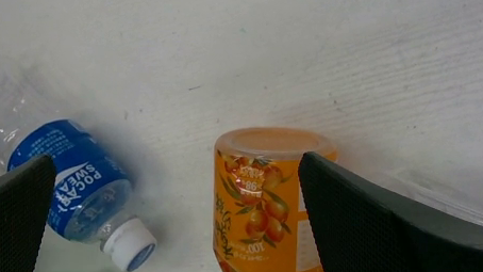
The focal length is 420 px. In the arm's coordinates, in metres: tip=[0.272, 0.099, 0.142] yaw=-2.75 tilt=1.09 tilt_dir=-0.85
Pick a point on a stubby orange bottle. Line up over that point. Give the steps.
Stubby orange bottle: at (270, 210)
Where the gripper would land: (243, 155)
Gap right in the picture ≈ 0.011 m
Gap up in the picture ≈ -0.026 m
Picture right, in the arm's axes = (cos(yaw), sin(yaw)) = (cos(-2.75), sin(-2.75)) = (-0.924, -0.382)
Picture up, in the arm's axes = (-sin(yaw), cos(yaw)) = (0.382, -0.924)
Move = gap right × picture right + gap up × picture up = 0.011 × (-0.924, -0.382) + (-0.026) × (0.382, -0.924) = (-0.020, 0.020) m
Goal = tip + move = (0.272, 0.099) + (-0.020, 0.020) = (0.252, 0.119) m
Length of the move = √((-0.020)² + 0.020²) = 0.028 m
Already lined up (within 0.02 m)? 0.028 ≥ 0.02, so no
